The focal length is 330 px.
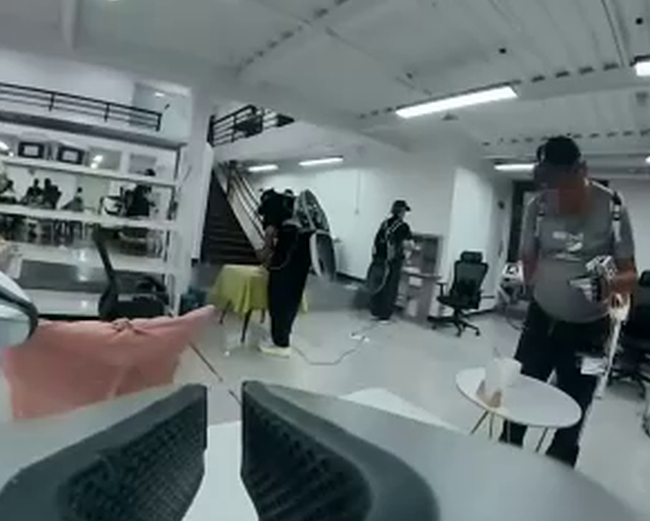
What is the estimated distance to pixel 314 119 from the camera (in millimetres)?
4591

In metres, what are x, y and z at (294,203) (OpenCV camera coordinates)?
(-0.253, -0.497, 2.986)

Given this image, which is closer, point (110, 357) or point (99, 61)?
point (110, 357)

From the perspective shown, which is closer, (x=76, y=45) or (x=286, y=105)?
(x=76, y=45)

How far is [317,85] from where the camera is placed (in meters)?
4.025

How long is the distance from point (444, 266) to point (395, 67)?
3.043 metres

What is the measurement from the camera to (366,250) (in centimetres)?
627.2

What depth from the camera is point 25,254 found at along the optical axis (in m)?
2.183

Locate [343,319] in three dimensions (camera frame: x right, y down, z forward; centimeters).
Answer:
(27.4, 82.0, 489.1)

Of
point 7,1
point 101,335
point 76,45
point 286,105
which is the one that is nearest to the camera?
point 101,335

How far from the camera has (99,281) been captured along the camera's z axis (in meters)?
3.343

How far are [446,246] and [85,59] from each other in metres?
5.487

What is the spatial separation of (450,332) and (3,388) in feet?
16.742

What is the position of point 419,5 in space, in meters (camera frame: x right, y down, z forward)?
(0.867, -1.938, 2.327)

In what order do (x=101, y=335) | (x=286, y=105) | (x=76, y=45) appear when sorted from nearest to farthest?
1. (x=101, y=335)
2. (x=76, y=45)
3. (x=286, y=105)

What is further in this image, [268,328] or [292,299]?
[268,328]

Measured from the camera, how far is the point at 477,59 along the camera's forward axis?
3.071 m

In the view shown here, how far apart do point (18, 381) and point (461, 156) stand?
5.859 meters

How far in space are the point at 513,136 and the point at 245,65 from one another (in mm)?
4092

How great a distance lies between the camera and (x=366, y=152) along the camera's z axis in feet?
20.092

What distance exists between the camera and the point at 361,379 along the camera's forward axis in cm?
301.4

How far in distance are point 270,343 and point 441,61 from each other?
330.2 cm

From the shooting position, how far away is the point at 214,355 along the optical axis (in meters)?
2.853
